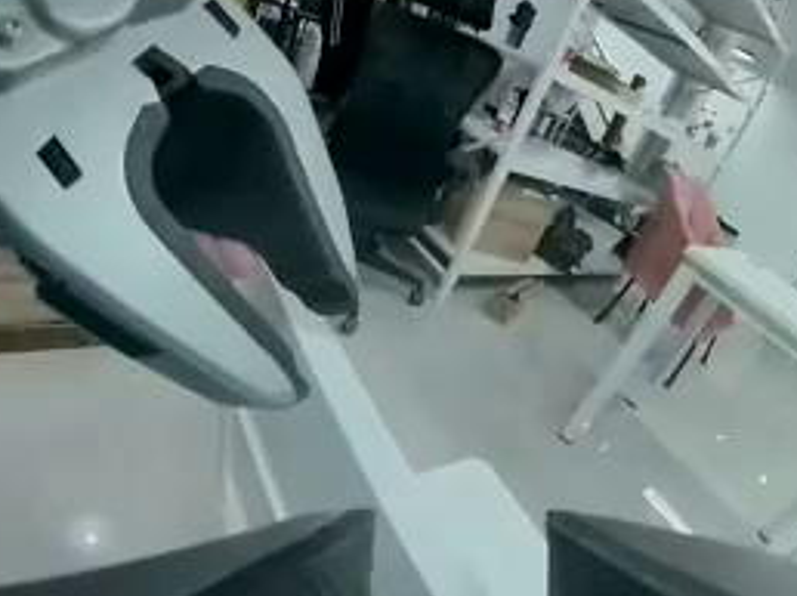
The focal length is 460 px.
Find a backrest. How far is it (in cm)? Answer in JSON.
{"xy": [421, 78], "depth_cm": 164.4}
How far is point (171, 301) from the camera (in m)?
0.10
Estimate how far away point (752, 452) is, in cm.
194.7
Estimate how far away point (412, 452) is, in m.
1.27
